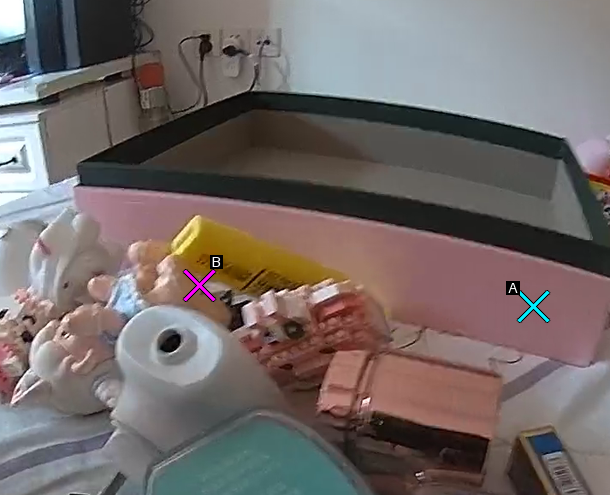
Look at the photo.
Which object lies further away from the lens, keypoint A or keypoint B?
Keypoint A
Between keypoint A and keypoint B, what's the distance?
Approximately 14.4 centimeters
